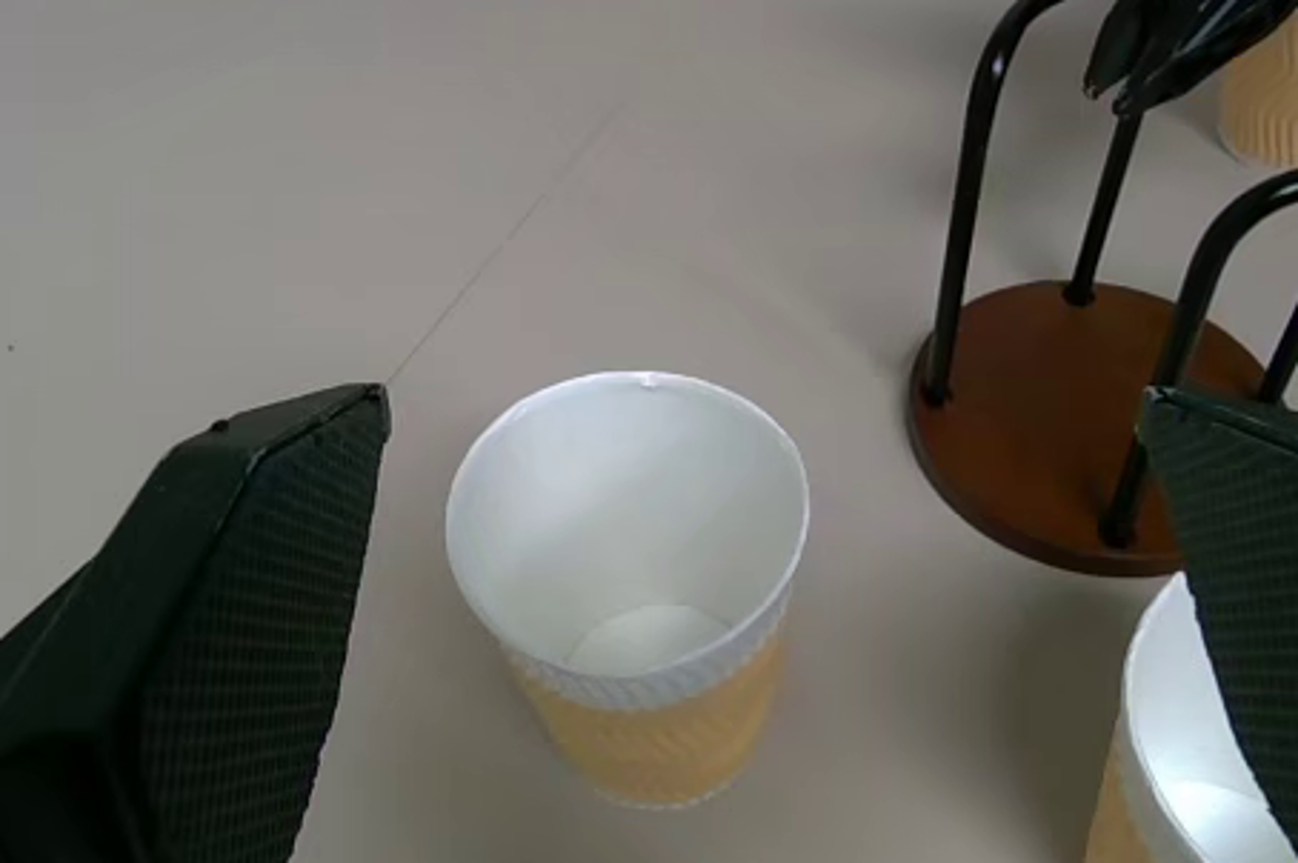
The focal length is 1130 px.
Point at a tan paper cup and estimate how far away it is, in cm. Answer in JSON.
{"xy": [624, 530], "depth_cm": 26.4}
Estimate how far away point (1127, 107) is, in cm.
27.2
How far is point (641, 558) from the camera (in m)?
0.273
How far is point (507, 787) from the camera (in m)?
0.264
